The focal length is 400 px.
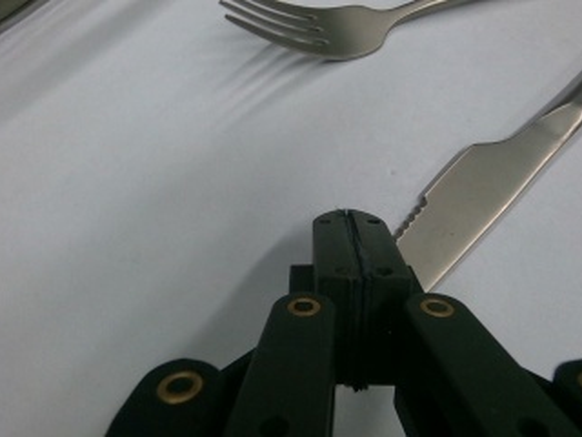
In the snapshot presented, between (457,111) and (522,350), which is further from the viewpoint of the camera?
(457,111)

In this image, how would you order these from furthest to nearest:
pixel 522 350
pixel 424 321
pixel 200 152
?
pixel 200 152 > pixel 522 350 > pixel 424 321

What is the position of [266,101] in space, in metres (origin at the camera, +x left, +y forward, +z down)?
(0.008, 0.134, -0.040)

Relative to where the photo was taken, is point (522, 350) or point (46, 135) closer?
point (522, 350)

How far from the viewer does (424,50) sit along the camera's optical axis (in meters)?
0.139

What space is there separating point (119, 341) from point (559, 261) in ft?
0.423

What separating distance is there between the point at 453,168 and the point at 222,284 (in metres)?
0.080

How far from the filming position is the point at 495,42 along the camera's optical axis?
0.139m

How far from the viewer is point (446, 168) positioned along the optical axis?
0.407ft

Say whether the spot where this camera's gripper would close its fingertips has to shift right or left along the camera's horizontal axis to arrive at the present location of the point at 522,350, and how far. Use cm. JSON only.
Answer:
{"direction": "right", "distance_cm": 4.9}

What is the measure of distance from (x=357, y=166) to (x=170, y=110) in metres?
0.065

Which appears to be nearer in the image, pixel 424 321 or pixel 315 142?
pixel 424 321

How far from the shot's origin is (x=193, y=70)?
13.8 centimetres

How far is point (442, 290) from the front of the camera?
0.368 feet

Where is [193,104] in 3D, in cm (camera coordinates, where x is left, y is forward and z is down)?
(3.2, 13.4, -3.8)

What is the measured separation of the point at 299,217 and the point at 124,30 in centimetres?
9.5

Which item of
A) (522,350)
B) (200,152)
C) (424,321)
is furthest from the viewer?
(200,152)

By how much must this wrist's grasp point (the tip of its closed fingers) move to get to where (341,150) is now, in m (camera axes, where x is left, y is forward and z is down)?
(-0.001, 0.014, -0.030)

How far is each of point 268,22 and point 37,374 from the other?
5.14 inches

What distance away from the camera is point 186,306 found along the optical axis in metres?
0.113

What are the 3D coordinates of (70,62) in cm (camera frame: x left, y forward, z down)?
(7.7, 14.0, -5.4)

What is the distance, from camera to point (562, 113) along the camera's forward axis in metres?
0.130

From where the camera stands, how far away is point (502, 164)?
0.124 metres

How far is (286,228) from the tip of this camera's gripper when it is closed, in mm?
18

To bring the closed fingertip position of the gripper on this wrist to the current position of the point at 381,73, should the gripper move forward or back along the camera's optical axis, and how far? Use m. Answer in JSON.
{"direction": "forward", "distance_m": 0.023}

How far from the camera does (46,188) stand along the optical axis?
0.412ft

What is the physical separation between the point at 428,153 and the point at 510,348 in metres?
0.063
